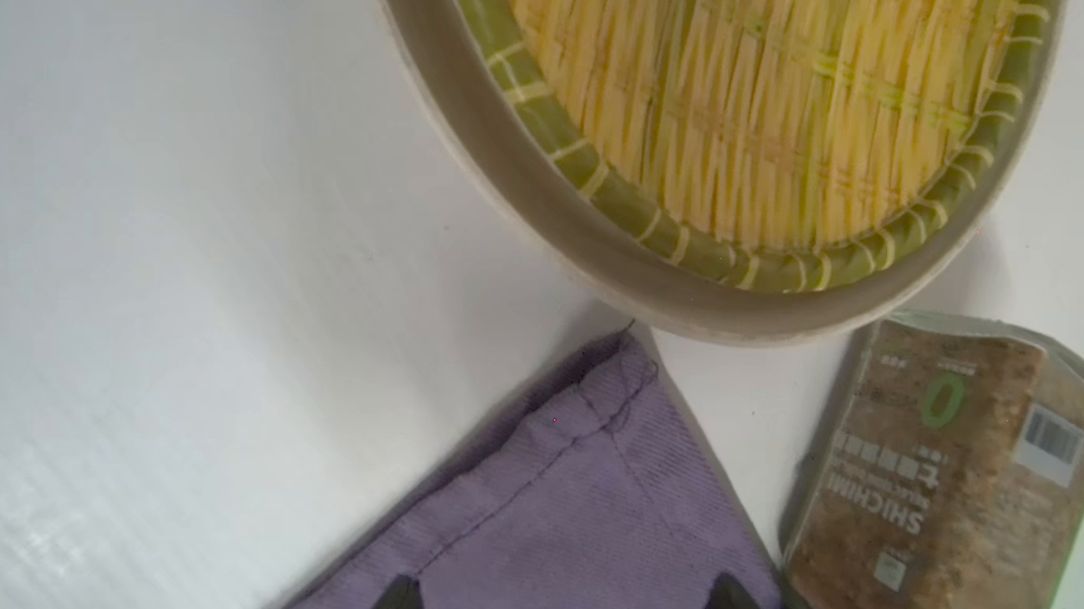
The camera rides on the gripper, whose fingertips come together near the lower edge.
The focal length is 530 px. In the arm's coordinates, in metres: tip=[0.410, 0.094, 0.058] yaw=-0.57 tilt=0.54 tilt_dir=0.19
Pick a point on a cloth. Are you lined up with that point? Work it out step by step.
Cloth: pixel (566, 540)
Spot straight below the gripper: (493, 491)
Error right in the picture ≈ 0.020 m
Error up in the picture ≈ -0.017 m
Picture right, in the arm's axes = (cos(yaw), sin(yaw)) = (cos(-0.57), sin(-0.57)) = (0.842, -0.540)
Picture up, in the arm's axes = (-sin(yaw), cos(yaw)) = (0.540, 0.842)
Move = error right × picture right + error up × picture up = 0.020 × (0.842, -0.540) + (-0.017) × (0.540, 0.842) = (0.008, -0.025) m
New position = tip + move = (0.410, 0.094) + (0.008, -0.025) = (0.418, 0.069) m
Length of the move = √(0.008² + (-0.025)²) = 0.026 m
Lined up (within 0.02 m)? 0.026 ≥ 0.02, so no
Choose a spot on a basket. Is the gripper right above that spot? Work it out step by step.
Basket: pixel (765, 64)
Spot straight below the gripper: (493, 491)
Error right in the picture ≈ 0.068 m
Error up in the picture ≈ 0.101 m
Picture right, in the arm's axes = (cos(yaw), sin(yaw)) = (cos(-0.57), sin(-0.57)) = (0.842, -0.540)
Picture up, in the arm's axes = (-sin(yaw), cos(yaw)) = (0.540, 0.842)
Move = error right × picture right + error up × picture up = 0.068 × (0.842, -0.540) + 0.101 × (0.540, 0.842) = (0.112, 0.048) m
New position = tip + move = (0.410, 0.094) + (0.112, 0.048) = (0.522, 0.142) m
Length of the move = √(0.112² + 0.048²) = 0.122 m
Lined up (within 0.02 m)? 0.122 ≥ 0.02, so no
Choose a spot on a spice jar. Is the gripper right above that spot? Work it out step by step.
Spice jar: pixel (960, 458)
Spot straight below the gripper: (493, 491)
Error right in the picture ≈ 0.109 m
Error up in the picture ≈ 0.008 m
Picture right, in the arm's axes = (cos(yaw), sin(yaw)) = (cos(-0.57), sin(-0.57)) = (0.842, -0.540)
Picture up, in the arm's axes = (-sin(yaw), cos(yaw)) = (0.540, 0.842)
Move = error right × picture right + error up × picture up = 0.109 × (0.842, -0.540) + 0.008 × (0.540, 0.842) = (0.096, -0.052) m
New position = tip + move = (0.410, 0.094) + (0.096, -0.052) = (0.506, 0.042) m
Length of the move = √(0.096² + (-0.052)²) = 0.109 m
Lined up (within 0.02 m)? 0.109 ≥ 0.02, so no
